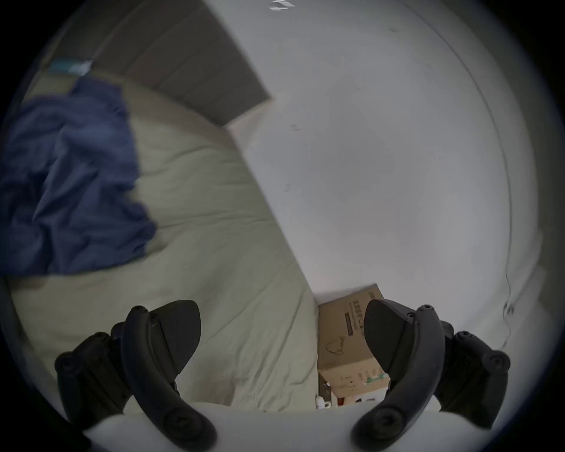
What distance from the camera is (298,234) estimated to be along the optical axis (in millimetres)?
1117

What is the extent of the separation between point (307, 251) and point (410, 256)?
0.77m

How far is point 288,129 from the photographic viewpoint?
925 millimetres

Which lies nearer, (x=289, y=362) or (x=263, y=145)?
(x=289, y=362)

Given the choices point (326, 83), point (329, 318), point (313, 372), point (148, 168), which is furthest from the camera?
point (329, 318)

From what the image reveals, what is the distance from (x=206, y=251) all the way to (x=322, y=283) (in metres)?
1.02

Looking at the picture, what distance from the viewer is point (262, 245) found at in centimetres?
60.5

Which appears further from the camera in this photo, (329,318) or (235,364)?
(329,318)

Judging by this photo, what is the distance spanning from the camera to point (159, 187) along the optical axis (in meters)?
0.27

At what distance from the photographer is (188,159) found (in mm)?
371

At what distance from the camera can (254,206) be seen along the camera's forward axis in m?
0.67

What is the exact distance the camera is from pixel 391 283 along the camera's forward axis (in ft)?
3.46

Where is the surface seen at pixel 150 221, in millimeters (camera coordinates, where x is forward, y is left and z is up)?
(229, 226, 9)

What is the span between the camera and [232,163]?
610mm

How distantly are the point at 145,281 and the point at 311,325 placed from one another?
0.83 meters

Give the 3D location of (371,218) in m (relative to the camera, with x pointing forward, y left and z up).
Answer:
(0.982, -0.573, 0.053)

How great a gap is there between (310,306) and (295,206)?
62.7 centimetres

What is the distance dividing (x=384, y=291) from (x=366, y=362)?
64.0cm

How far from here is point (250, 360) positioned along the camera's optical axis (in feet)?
1.02

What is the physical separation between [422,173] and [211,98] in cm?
130.7

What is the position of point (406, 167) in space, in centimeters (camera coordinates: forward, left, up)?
(84.4, -79.7, 38.4)

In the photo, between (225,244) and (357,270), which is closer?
(225,244)

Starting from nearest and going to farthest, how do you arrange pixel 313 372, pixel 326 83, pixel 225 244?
1. pixel 225 244
2. pixel 313 372
3. pixel 326 83
